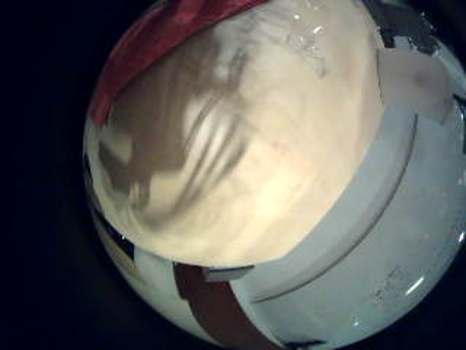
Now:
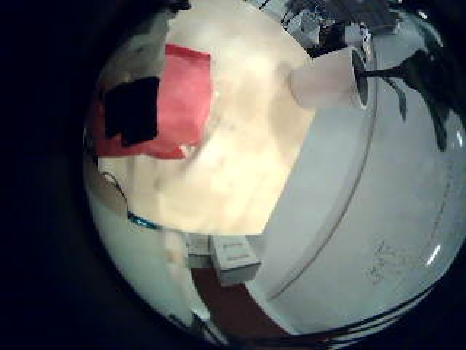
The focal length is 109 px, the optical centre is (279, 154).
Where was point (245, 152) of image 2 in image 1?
[324, 137]
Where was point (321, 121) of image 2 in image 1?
hidden
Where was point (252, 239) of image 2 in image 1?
hidden
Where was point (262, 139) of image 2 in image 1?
[350, 121]
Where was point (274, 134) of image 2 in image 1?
[360, 120]
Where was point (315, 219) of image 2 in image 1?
[332, 234]
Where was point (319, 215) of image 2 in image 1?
[338, 231]
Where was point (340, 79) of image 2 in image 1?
out of view
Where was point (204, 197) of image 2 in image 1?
[209, 225]
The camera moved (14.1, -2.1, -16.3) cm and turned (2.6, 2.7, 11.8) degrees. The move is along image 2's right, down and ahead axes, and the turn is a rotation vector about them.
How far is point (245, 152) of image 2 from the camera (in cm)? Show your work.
Same point in image 1: (324, 137)
Lens distortion: small
Corrected for the turn = (324, 137) rotated by (-2.6, -2.7, -11.8) degrees = (314, 134)
Disparity in x = 314 - 245 = 69 px
Pixels from centre = 314 - 279 = 35 px
Depth = (focal length * move right - pixels from centre * move ahead) / disparity = (109 * 14.1 - 35 * (-16.3)) / 69 = (1536.9 - (-570.5)) / 69 = 2107.4 / 69 = 30.5 cm
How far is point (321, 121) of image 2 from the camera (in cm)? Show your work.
Same point in image 1: hidden, so can't triangulate
Depth: about 90.7 cm
